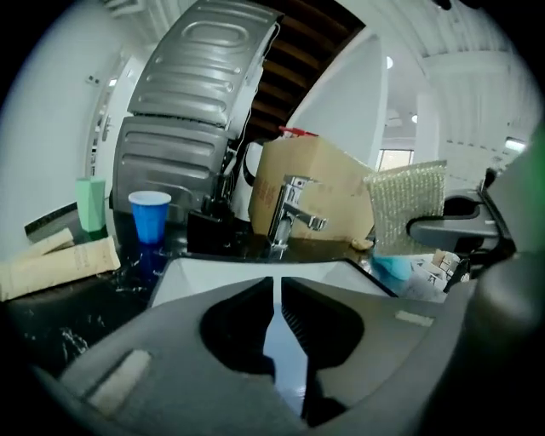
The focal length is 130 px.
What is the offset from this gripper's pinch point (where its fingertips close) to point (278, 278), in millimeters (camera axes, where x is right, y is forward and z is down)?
(3, 167, 95)

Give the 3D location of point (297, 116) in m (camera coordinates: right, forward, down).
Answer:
(0.344, 1.598, -1.449)

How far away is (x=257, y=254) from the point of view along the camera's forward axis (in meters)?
0.26

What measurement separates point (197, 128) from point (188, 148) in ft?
0.29

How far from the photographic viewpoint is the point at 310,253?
12.85 inches

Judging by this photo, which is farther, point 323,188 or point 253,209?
point 253,209

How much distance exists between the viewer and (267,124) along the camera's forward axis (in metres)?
1.79

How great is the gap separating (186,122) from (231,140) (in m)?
0.20

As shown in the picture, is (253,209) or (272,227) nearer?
(272,227)

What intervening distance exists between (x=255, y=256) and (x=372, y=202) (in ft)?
0.71

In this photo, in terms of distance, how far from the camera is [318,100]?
1201mm

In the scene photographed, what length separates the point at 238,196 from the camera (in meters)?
1.23

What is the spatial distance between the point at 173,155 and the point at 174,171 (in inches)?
2.56

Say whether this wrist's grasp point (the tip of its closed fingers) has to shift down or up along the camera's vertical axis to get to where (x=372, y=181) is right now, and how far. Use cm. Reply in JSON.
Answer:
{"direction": "up", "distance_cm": 8.7}

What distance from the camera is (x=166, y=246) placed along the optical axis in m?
0.19

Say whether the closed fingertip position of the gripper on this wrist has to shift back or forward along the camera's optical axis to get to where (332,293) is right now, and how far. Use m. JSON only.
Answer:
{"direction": "back", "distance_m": 0.044}

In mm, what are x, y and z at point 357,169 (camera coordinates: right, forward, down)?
(276, 371, -149)

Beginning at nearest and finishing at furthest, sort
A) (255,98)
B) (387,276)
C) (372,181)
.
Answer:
(372,181), (387,276), (255,98)

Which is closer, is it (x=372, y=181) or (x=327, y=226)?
(x=372, y=181)

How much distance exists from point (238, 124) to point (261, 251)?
22.16 inches

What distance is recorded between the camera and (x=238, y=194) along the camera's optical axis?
1231mm

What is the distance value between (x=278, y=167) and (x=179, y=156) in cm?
40.0

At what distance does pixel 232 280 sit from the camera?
0.24 m

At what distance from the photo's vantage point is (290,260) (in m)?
0.27

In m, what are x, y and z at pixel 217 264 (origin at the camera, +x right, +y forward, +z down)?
(-0.107, 0.223, 0.094)

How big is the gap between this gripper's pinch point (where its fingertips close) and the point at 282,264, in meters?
0.17

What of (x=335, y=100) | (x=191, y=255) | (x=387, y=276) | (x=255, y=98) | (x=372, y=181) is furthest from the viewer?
(x=255, y=98)
